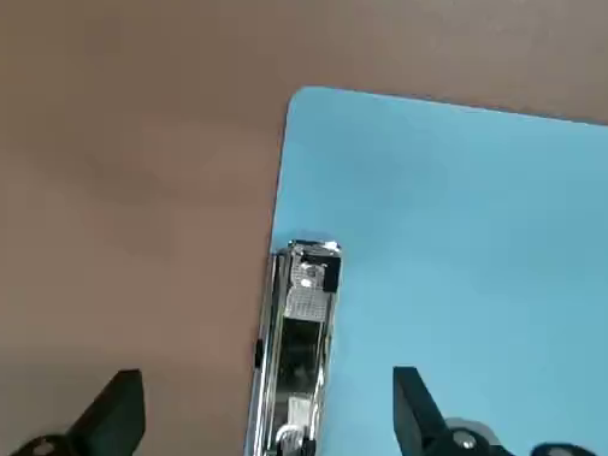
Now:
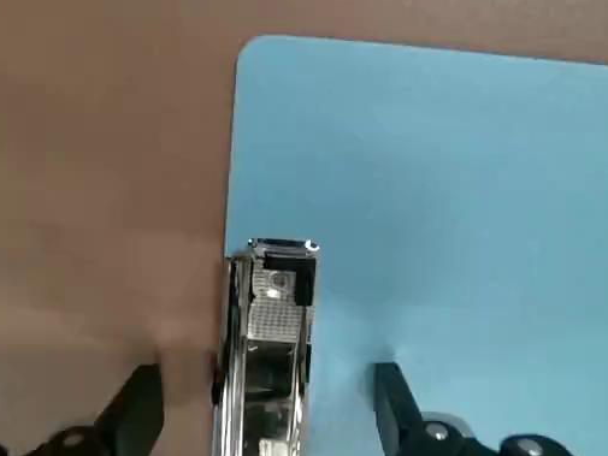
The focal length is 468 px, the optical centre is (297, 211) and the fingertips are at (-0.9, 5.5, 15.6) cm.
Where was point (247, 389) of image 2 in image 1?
[281, 357]
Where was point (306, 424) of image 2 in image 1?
[326, 388]
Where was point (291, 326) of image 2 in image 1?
[319, 309]
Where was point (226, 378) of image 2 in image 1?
[266, 347]
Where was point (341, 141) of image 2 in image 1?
[369, 171]
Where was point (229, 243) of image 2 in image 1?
[274, 244]
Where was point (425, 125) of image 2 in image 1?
[440, 162]
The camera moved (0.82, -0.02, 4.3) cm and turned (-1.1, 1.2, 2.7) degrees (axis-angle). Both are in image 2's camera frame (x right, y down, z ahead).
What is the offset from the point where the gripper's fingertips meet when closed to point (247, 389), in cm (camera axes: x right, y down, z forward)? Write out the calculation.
Same point in image 1: (281, 357)
Lens distortion: small
Without the rotation = (281, 357) rotated by (1.1, -1.2, -2.7) degrees = (278, 348)
Parallax in y = 348 - 389 = -41 px
Pixels from centre = 348 - 211 = 137 px
Depth = (focal length · move down - pixels from centre · move ahead) / parallax = (468 · (-0.02) - 137 · 4.3) / (-41) = (-9.36 - 589.1) / (-41) = -598.46 / (-41) = 14.6 cm
Right of the camera = (x - centre x) · depth / focal length = (247 - 297) · 14.6 / 468 = -1.6 cm
Down from the camera = (y - centre y) · depth / focal length = (389 - 211) · 14.6 / 468 = 5.6 cm
From the fingertips = (right, down, depth) - fingertips = (-1.6, 5.6, 14.6) - (-0.9, 5.5, 15.6) = (-0.7, 0.1, -1.0) cm
Would closing now pinch that exact spot? yes
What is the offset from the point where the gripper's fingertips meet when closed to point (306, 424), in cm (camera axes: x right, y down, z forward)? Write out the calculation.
Same point in image 1: (326, 388)
Lens distortion: small
Without the rotation = (326, 388) rotated by (1.1, -1.2, -2.7) degrees = (324, 376)
Parallax in y = 376 - 424 = -48 px
Pixels from centre = 376 - 211 = 165 px
Depth = (focal length · move down - pixels from centre · move ahead) / parallax = (468 · (-0.02) - 165 · 4.3) / (-48) = (-9.36 - 709.5) / (-48) = -718.86 / (-48) = 15.0 cm
Right of the camera = (x - centre x) · depth / focal length = (306 - 297) · 15.0 / 468 = 0.3 cm
Down from the camera = (y - centre y) · depth / focal length = (424 - 211) · 15.0 / 468 = 6.8 cm
From the fingertips = (right, down, depth) - fingertips = (0.3, 6.8, 15.0) - (-0.9, 5.5, 15.6) = (1.2, 1.3, -0.6) cm
Would closing now pinch that exact spot? maybe
